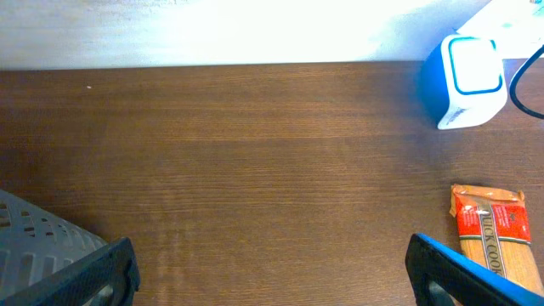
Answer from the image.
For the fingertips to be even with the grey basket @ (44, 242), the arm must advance 93 mm.
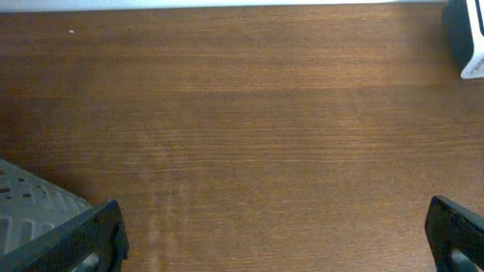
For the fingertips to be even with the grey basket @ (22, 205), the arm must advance 93 mm.
